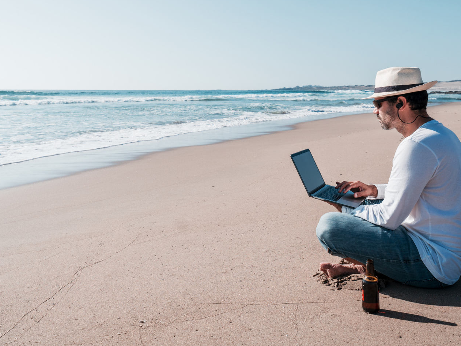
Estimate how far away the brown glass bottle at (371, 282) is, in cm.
217.2
